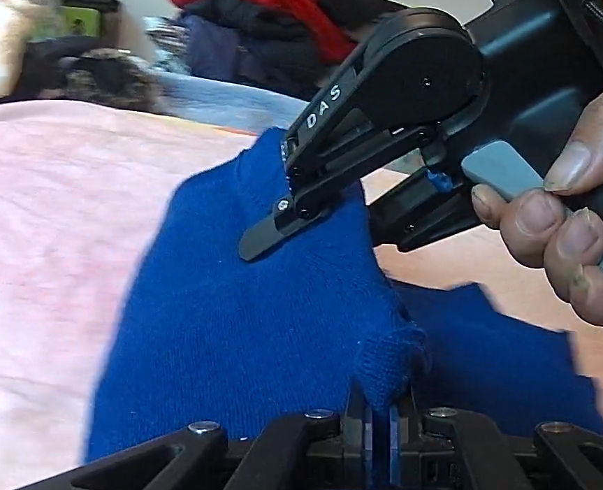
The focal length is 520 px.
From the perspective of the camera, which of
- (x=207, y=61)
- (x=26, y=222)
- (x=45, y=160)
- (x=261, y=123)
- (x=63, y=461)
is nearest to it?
(x=63, y=461)

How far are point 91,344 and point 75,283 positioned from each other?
6.4 cm

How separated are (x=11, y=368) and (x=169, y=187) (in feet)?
0.863

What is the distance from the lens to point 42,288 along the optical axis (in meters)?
0.318

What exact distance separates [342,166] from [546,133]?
7.9 cm

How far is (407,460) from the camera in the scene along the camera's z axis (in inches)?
3.69

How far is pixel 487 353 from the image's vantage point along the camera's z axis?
0.314m

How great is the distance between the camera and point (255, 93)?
92.0 cm

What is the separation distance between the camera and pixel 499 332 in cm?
34.3

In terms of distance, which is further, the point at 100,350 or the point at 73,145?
the point at 73,145

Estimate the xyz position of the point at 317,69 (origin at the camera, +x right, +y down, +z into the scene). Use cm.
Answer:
(4.3, -59.8, 172.2)

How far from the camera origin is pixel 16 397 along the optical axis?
0.234m

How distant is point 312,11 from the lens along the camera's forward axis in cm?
165.6

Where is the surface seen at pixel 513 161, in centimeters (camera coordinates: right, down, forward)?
(7.6, -3.1, 17.6)

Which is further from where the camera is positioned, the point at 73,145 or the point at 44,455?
the point at 73,145

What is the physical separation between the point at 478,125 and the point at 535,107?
2.2cm

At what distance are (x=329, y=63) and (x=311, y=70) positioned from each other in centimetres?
13.2

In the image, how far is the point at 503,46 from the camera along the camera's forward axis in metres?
0.160

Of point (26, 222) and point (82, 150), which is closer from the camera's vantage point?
point (26, 222)

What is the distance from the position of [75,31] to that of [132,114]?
1.889m

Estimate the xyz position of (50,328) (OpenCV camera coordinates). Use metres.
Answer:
(-0.152, 0.048, 0.286)

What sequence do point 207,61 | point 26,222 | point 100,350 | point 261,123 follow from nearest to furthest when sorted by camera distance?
1. point 100,350
2. point 26,222
3. point 261,123
4. point 207,61

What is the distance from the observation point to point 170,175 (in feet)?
1.668
